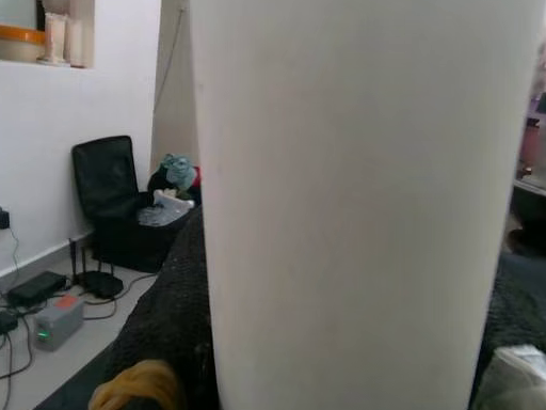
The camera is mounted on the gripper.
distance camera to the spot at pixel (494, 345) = 2 inches
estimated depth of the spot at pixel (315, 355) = 2 inches
